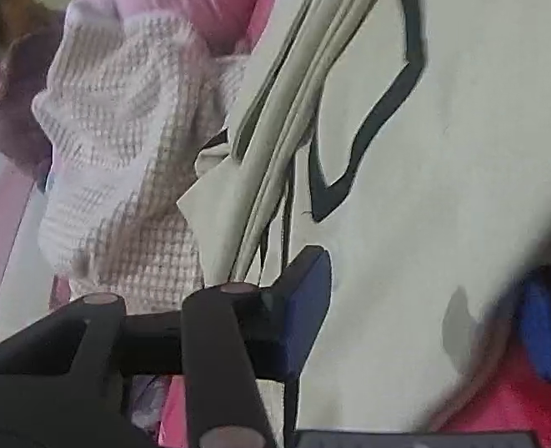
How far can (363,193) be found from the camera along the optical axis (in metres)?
0.26

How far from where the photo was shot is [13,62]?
4.033 feet

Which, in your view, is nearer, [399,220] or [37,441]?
[37,441]

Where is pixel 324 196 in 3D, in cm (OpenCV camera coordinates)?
(2.4, -1.4, 31.1)

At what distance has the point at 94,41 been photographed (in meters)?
0.81

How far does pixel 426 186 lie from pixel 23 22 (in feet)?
4.24

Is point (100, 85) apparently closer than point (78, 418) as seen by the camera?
No

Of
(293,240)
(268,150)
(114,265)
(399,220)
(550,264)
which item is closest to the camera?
(550,264)

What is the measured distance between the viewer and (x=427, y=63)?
23.2 cm

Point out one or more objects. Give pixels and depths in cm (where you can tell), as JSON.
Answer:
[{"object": "person", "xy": [5, 66], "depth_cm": 122.6}, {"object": "jacket", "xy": [488, 66]}]

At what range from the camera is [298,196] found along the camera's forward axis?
36.4 cm

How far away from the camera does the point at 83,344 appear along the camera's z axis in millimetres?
84

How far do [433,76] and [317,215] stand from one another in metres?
0.11

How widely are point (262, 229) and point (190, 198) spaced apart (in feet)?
0.75

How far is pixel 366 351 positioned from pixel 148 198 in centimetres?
49.7

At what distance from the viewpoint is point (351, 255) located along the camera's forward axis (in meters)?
0.26

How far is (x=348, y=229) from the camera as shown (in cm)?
26.9

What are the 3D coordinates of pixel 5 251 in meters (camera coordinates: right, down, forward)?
(-0.833, 0.112, 1.791)
